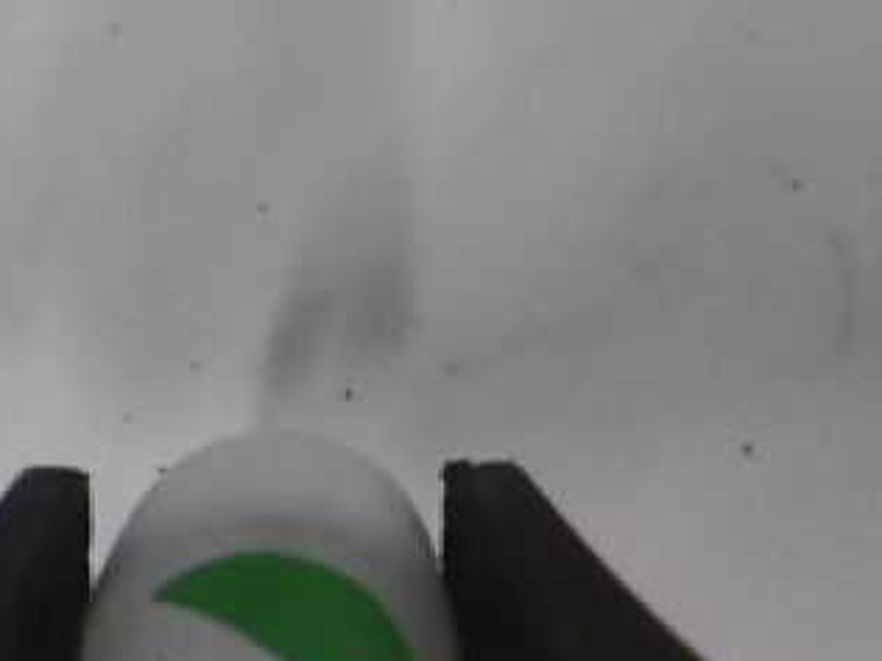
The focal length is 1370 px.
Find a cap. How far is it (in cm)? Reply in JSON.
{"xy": [272, 642], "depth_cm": 10.1}
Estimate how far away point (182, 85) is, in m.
0.121
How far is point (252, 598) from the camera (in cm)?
10.1
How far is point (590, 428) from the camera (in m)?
0.130
